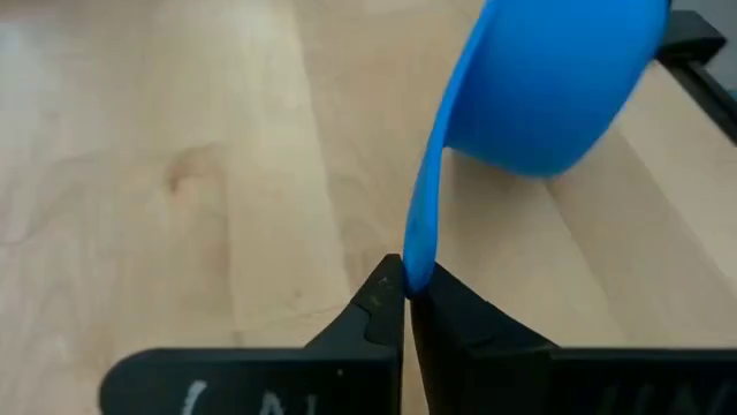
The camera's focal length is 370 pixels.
distance camera the blue measuring cup at pixel column 552, row 81
(A) 10 centimetres (B) 40 centimetres (C) 20 centimetres (D) 5 centimetres
A
distance camera the spot at pixel column 595, row 40
(A) 5 centimetres (B) 10 centimetres
B
distance camera the spot at pixel column 489, row 196
(A) 16 centimetres (B) 24 centimetres (C) 11 centimetres
A
